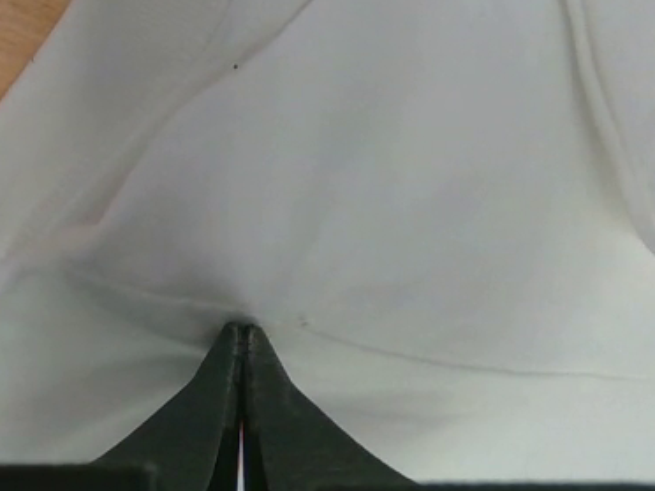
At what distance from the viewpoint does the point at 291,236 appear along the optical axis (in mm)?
136

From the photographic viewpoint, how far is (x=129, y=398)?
0.143 metres

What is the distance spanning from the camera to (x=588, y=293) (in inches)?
6.55

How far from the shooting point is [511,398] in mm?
174

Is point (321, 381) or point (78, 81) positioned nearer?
point (78, 81)

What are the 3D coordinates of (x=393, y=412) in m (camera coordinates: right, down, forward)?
(0.015, 0.040, 0.165)

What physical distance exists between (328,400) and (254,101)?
7.1cm

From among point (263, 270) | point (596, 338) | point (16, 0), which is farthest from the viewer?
point (596, 338)

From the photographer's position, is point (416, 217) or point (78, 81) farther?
point (416, 217)

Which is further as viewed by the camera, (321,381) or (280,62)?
(321,381)

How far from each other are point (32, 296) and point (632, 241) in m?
0.132

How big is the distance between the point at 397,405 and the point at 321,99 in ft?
0.248

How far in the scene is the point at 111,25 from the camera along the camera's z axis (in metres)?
0.117

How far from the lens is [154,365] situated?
14.1 centimetres

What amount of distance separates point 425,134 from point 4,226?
0.083 m

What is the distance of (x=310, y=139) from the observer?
13.1 centimetres

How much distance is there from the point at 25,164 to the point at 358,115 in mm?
63

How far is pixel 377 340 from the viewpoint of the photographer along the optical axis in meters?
0.153

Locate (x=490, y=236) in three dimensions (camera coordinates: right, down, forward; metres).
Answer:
(0.034, -0.002, 0.151)

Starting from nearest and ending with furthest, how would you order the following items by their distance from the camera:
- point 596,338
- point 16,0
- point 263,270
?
point 16,0 < point 263,270 < point 596,338

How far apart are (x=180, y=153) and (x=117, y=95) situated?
1.5 cm

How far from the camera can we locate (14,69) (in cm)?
11.7

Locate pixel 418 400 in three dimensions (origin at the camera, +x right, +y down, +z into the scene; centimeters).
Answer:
(2.1, 3.7, 16.5)
